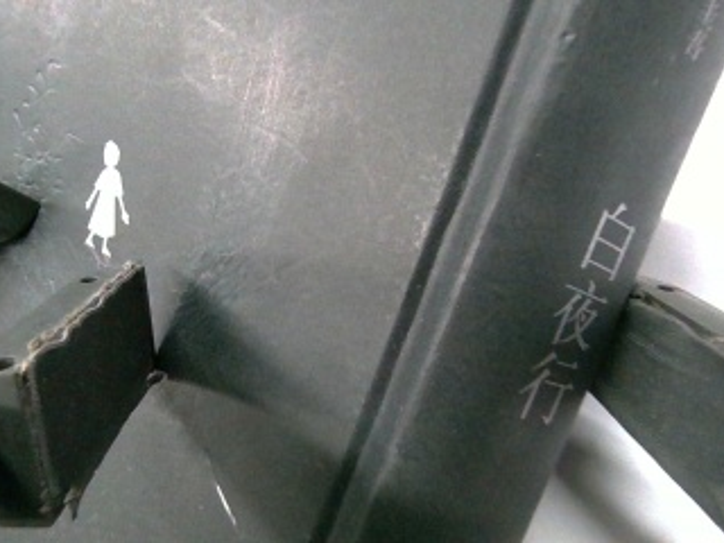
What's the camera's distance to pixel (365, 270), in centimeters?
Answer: Pixel (365, 270) sits about 6.6cm away.
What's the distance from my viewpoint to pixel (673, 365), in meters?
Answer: Estimated at 0.070m.
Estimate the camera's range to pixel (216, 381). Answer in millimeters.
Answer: I'd estimate 78mm.
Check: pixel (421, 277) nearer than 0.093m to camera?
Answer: Yes
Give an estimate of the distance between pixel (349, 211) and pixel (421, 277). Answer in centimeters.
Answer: That's roughly 1.4cm.
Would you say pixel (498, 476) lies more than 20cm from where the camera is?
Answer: No
